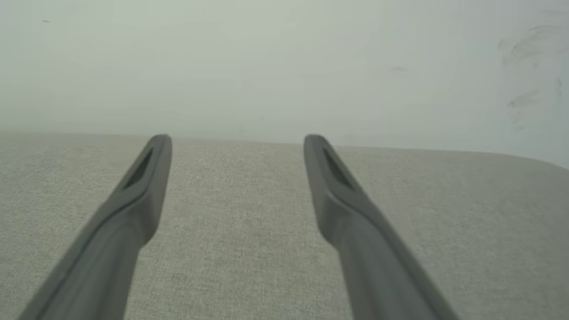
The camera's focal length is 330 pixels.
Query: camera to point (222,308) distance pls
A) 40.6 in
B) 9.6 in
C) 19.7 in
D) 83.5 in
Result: B
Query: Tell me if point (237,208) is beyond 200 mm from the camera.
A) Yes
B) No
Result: A
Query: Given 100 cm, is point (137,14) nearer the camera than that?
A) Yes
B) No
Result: A
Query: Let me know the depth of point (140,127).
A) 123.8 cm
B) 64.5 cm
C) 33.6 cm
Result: B
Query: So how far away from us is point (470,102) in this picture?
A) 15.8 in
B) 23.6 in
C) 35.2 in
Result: B
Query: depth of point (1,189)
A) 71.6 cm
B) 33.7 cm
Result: B
